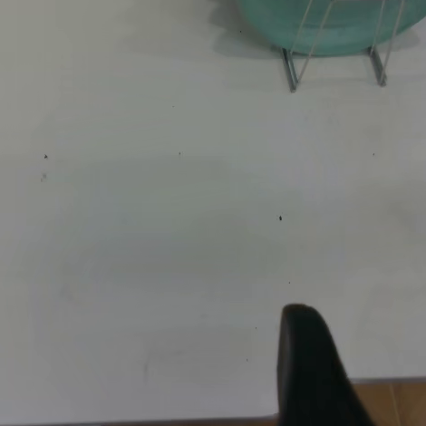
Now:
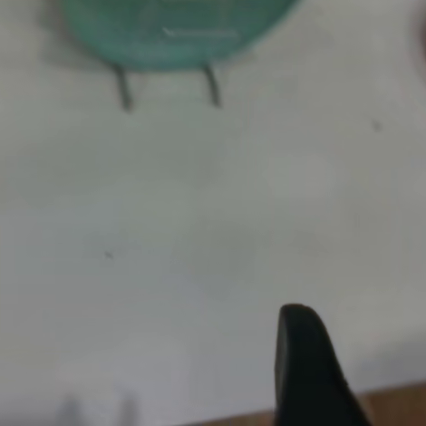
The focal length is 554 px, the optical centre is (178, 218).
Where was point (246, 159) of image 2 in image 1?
[414, 132]
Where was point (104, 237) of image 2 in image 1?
[267, 195]
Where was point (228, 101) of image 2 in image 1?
[394, 80]
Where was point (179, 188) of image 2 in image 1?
[342, 156]
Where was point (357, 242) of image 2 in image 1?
out of view
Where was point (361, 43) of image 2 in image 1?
out of view
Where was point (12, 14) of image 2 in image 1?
[192, 15]
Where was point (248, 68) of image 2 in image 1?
[414, 52]
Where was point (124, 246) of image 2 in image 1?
[287, 204]
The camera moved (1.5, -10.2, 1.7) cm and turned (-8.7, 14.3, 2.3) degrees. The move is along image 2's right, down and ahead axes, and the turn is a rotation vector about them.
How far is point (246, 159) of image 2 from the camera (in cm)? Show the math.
Same point in image 1: (414, 132)
Lens distortion: small
With the camera's turn undone = (414, 132) rotated by (8.7, -14.3, -2.3) degrees = (264, 46)
Disparity in y = 46 - 159 = -113 px
Pixels from centre = 46 - 218 = -172 px
Depth = (focal length * move down - pixels from centre * move ahead) / disparity = (554 * (-10.2) - (-172) * 1.7) / (-113) = (-5650.8 - (-292.4)) / (-113) = -5358.4 / (-113) = 47.4 cm
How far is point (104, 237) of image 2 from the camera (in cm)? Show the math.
Same point in image 1: (267, 195)
Lens distortion: small
With the camera's turn undone = (267, 195) rotated by (8.7, -14.3, -2.3) degrees = (125, 109)
Disparity in y = 109 - 237 = -128 px
Pixels from centre = 109 - 218 = -109 px
Depth = (focal length * move down - pixels from centre * move ahead) / disparity = (554 * (-10.2) - (-109) * 1.7) / (-128) = (-5650.8 - (-185.3)) / (-128) = -5465.5 / (-128) = 42.7 cm
